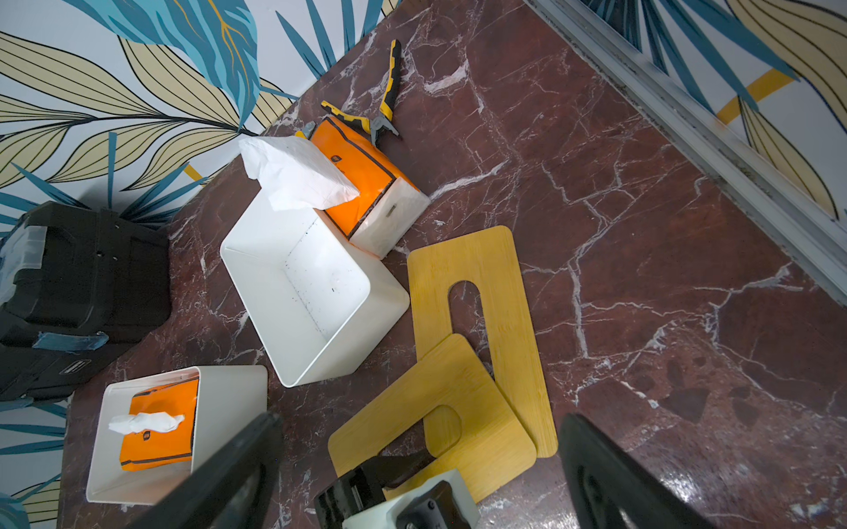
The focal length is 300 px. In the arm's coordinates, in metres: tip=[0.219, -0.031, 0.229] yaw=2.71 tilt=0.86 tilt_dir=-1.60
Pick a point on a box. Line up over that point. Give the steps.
Box: at (324, 300)
Where the gripper would land: (512, 385)
Gap right in the picture ≈ -0.241 m
Gap up in the picture ≈ 0.093 m
Picture right, in the arm's axes = (cos(yaw), sin(yaw)) = (cos(2.71), sin(2.71)) = (-0.908, 0.418)
Picture up, in the arm's axes = (-sin(yaw), cos(yaw)) = (-0.418, -0.908)
Move = gap right * picture right + gap up * picture up = -0.241 * (-0.908, 0.418) + 0.093 * (-0.418, -0.908) = (0.180, -0.185) m
New position = tip + move = (0.219, -0.031) + (0.180, -0.185) = (0.399, -0.216) m
Length of the move = sqrt(0.180^2 + (-0.185)^2) = 0.258 m
Lined up to begin with (within 0.02 m)? 0.258 >= 0.02, so no
